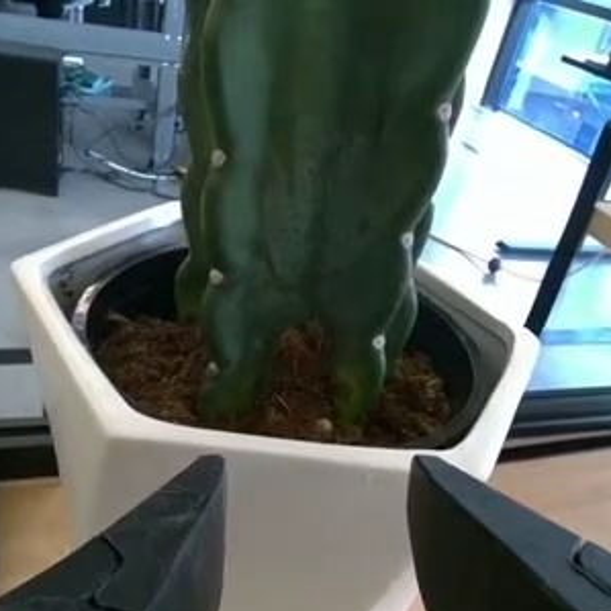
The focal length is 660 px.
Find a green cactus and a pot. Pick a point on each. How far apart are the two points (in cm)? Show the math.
Green cactus: at (315, 184), depth: about 14.3 cm
Pot: at (276, 491), depth: about 14.0 cm
Gap in the image plane: about 6.6 cm
Depth gap = 14.3 - 14.0 = 0.3 cm
Distance = sqrt(gap in the image plane^2 + depth gap^2) = sqrt(6.6^2 + 0.3^2) = 6.6 cm
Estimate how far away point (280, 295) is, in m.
0.158
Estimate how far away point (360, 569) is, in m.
0.158
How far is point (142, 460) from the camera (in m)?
0.133
